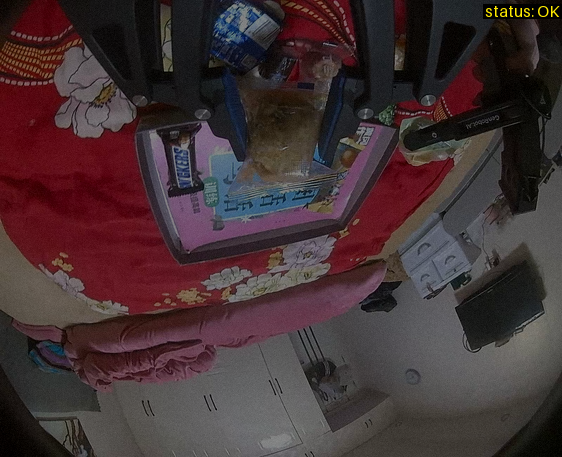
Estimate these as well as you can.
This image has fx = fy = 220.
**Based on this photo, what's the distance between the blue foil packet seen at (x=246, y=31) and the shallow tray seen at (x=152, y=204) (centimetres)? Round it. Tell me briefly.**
The distance is about 18 cm.

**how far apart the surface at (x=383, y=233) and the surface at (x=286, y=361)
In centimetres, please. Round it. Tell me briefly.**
Just about 239 cm.

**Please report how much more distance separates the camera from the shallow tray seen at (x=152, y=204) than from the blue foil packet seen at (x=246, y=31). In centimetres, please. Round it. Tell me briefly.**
8 cm behind.

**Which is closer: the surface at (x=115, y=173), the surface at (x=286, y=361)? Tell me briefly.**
Looks like the surface at (x=115, y=173).

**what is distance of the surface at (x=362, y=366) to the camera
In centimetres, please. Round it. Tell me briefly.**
About 250 cm from the camera.

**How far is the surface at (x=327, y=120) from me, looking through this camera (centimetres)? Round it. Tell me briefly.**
Its depth is about 9 cm.

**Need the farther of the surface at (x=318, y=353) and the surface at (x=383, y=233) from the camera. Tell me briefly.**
The surface at (x=318, y=353), by depth.

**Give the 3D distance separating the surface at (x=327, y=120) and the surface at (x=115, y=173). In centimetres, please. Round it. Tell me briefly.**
Just about 22 cm.

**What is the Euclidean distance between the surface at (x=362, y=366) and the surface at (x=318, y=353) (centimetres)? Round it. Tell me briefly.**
~74 cm

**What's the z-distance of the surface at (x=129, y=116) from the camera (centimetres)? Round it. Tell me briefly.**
It's about 14 cm away.

